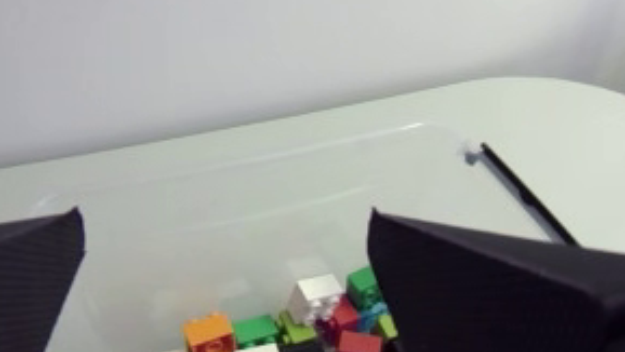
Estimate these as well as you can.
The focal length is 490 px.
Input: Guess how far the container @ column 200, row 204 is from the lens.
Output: The container @ column 200, row 204 lies at roughly 0.284 meters from the camera.
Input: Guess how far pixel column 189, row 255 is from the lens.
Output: Pixel column 189, row 255 lies at roughly 0.302 meters from the camera.
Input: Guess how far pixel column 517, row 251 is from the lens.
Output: Pixel column 517, row 251 lies at roughly 0.072 meters from the camera.
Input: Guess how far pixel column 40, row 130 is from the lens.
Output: Pixel column 40, row 130 lies at roughly 0.485 meters from the camera.
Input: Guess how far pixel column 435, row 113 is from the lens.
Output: Pixel column 435, row 113 lies at roughly 0.662 meters from the camera.
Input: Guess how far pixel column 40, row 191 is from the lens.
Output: Pixel column 40, row 191 lies at roughly 0.467 meters from the camera.
